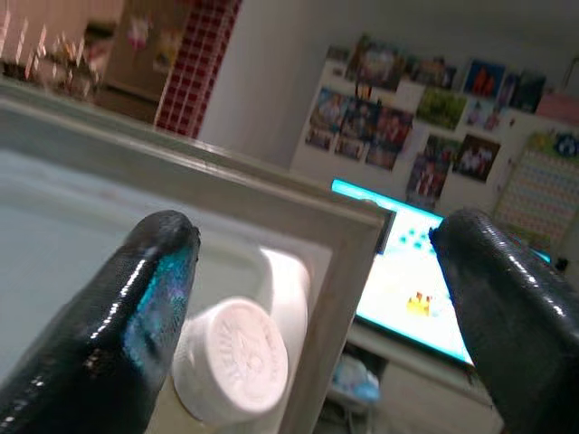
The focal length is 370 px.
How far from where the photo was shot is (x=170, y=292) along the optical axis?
7.7 cm

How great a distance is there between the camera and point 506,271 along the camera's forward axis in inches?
2.85

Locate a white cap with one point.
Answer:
(231, 358)

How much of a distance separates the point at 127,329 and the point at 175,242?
0.023 m

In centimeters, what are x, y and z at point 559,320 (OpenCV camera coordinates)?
(4.6, 1.8, 6.2)

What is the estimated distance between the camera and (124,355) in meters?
0.061

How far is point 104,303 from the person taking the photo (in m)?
0.062

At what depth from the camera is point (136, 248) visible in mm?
74

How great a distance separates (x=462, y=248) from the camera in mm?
86

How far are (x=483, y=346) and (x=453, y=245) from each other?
0.024 m

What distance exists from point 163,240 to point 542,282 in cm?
7.4

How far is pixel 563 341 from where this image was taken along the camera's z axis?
0.199 feet

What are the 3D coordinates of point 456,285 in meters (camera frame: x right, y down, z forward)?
(0.040, 0.018, 0.089)

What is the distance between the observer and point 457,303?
8.9 centimetres
